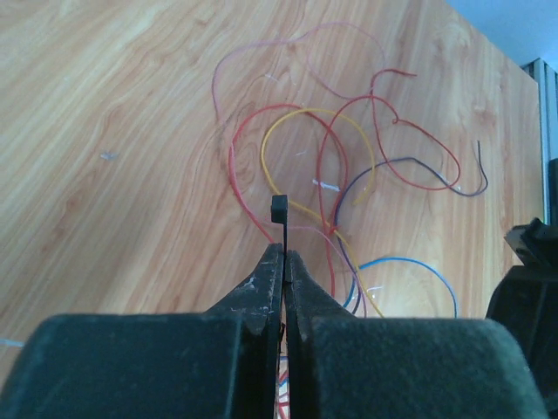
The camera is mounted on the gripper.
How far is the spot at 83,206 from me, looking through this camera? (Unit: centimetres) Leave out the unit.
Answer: 19.7
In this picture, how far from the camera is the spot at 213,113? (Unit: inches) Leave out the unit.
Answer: 10.0
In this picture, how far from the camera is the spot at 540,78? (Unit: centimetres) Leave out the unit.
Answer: 55.8
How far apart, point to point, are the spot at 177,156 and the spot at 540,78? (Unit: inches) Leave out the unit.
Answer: 24.5
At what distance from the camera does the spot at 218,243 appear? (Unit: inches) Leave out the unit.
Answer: 8.9
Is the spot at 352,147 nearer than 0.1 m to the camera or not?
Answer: no
